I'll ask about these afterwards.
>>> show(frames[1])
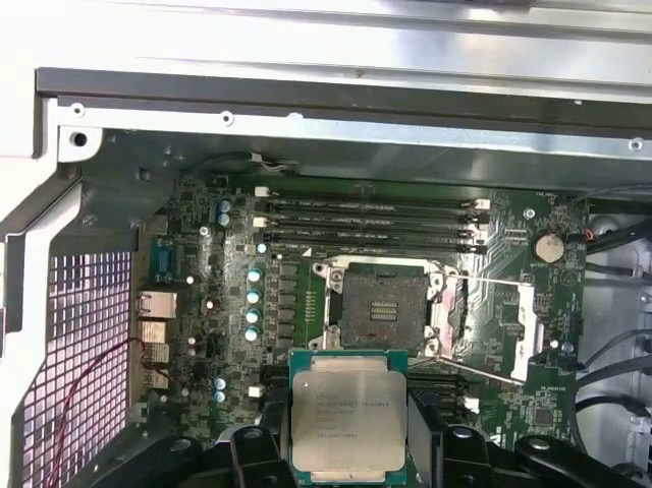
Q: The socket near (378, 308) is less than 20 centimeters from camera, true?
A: no
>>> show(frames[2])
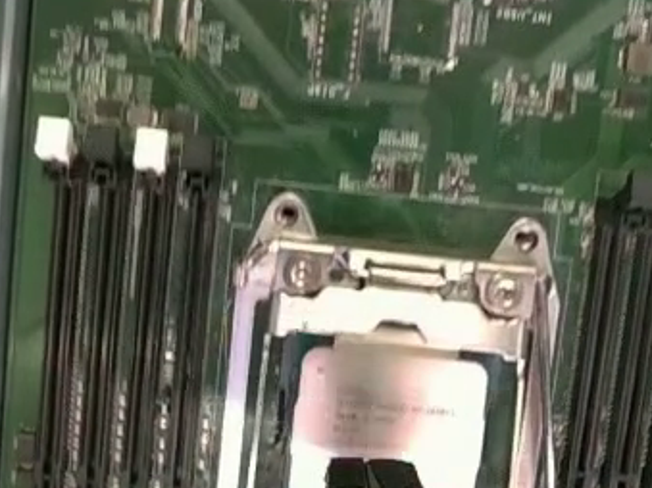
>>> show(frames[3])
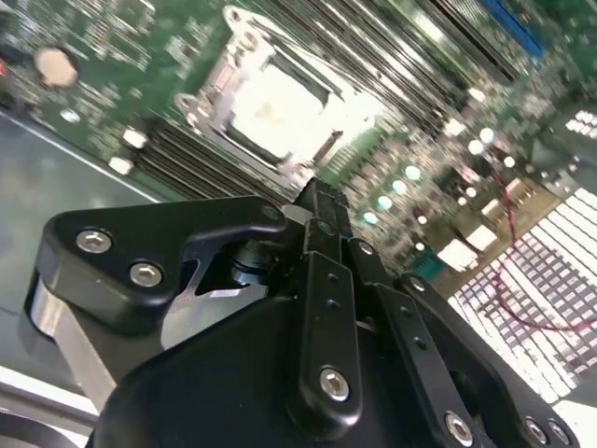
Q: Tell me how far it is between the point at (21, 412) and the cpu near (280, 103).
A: 18 centimeters
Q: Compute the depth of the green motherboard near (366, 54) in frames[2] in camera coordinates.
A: 18 centimeters
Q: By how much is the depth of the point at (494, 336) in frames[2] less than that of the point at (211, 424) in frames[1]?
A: 11 centimeters
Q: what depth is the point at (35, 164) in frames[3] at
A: 20 centimeters
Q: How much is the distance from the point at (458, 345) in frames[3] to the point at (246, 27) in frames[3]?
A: 18 centimeters
